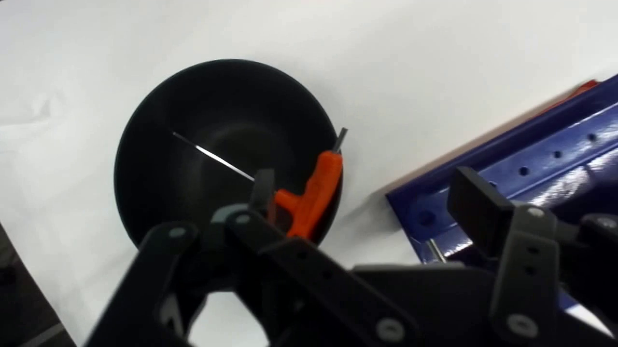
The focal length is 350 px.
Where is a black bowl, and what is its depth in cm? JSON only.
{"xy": [230, 102], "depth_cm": 31.2}
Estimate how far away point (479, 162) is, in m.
0.282
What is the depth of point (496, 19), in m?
0.312
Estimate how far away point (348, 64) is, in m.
0.330
